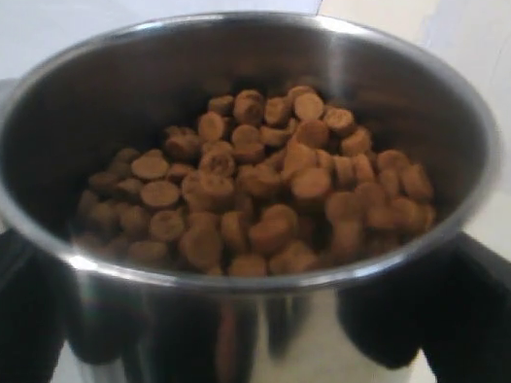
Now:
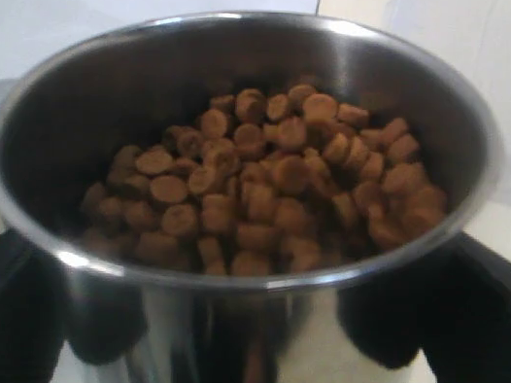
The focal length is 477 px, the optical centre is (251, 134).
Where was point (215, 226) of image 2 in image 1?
moved
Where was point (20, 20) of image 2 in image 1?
out of view
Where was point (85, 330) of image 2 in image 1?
on the gripper
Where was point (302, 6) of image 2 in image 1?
hidden
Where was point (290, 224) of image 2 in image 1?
moved
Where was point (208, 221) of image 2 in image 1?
moved
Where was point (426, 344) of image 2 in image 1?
on the gripper
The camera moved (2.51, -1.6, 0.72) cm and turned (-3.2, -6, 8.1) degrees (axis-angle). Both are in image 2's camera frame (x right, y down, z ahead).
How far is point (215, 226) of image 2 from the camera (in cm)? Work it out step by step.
In image 1: it moved, so can't triangulate
Depth ≈ 9.8 cm
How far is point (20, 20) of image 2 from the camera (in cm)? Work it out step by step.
In image 1: out of view, so can't triangulate
Depth ≈ 31.4 cm
